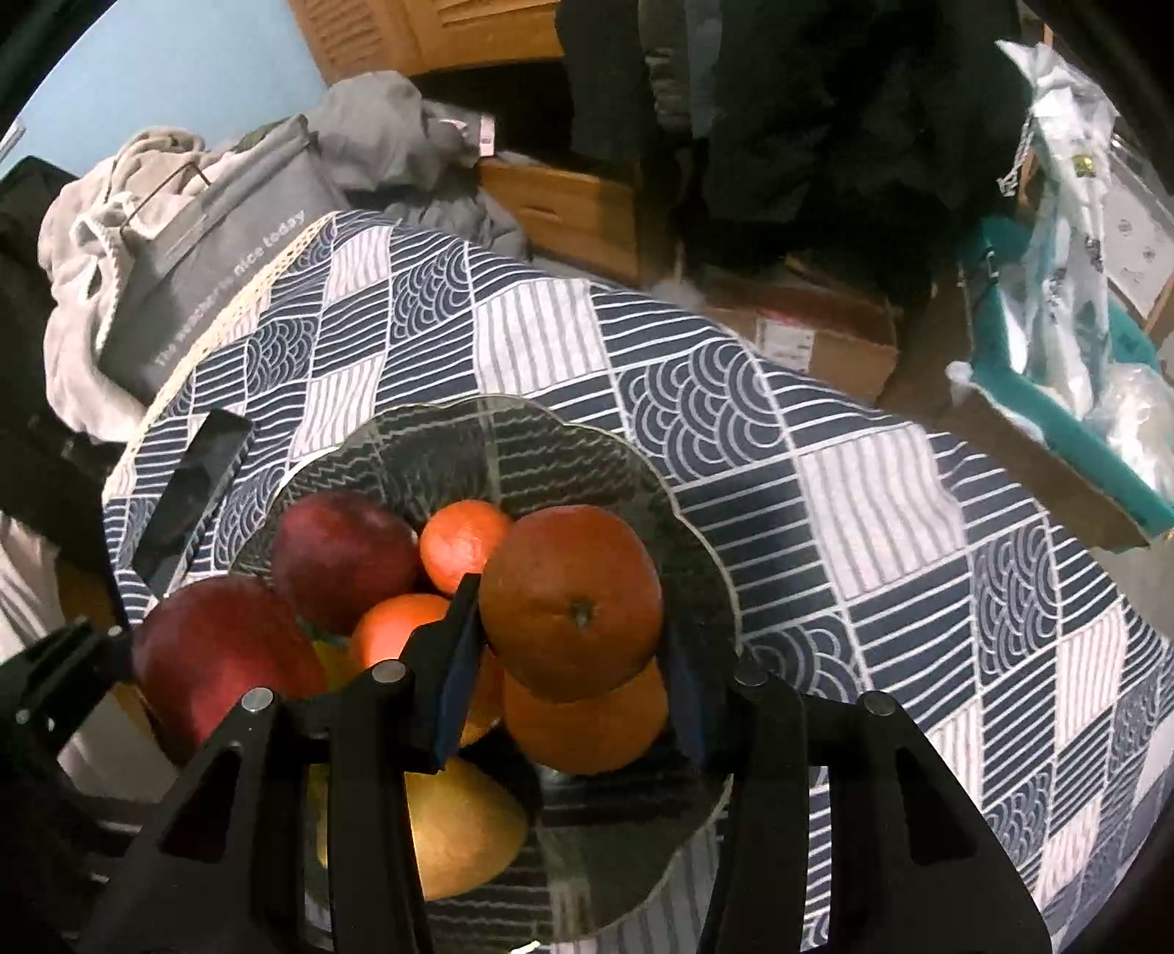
Suppose a person claims the small fruit @ x=572, y=610 is closer to the lens than the red apple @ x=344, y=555. Is that person wrong or right?
Right.
Between the red apple and the small fruit @ x=572, y=610, which has the larger pixel column number, counting from the image's left edge: the small fruit @ x=572, y=610 or the red apple?
The small fruit.
Suppose we store range-from-camera for the small fruit @ x=572, y=610 and the red apple. Which gets the maximum of the two ranges, the small fruit @ x=572, y=610 or the red apple?
The red apple.
Which side edge of the image, left or right, would the red apple reach if pushed sideways along the longest route out?
Right.
